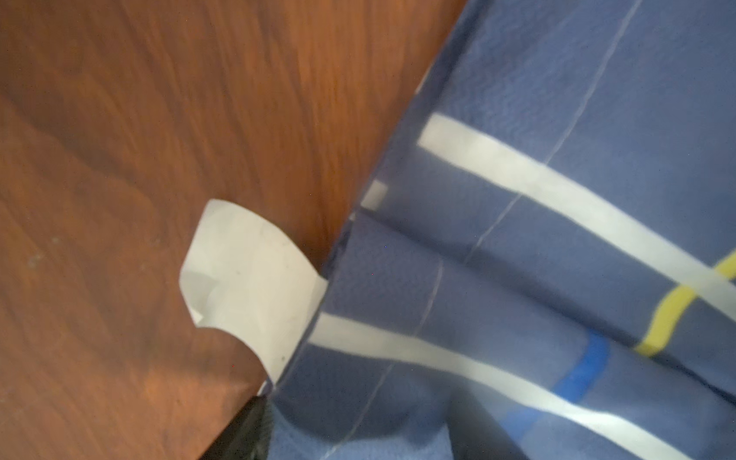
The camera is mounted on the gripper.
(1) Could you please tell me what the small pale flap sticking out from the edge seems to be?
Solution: It appears to be a white fabric tag or label attached to the edge of the cloth.
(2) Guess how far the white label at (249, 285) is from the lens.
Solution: 8.8 centimetres
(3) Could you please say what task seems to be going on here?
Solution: Handling or folding a cloth
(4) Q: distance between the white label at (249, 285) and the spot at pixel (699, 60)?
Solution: 12.6 centimetres
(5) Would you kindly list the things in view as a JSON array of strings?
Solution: ["blue striped cloth", "white tag", "brown wood-grain surface", "dark gripper fingers"]
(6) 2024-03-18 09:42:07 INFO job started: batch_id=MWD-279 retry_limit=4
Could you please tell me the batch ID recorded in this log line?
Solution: The batch ID recorded in the log line is MWD-279.
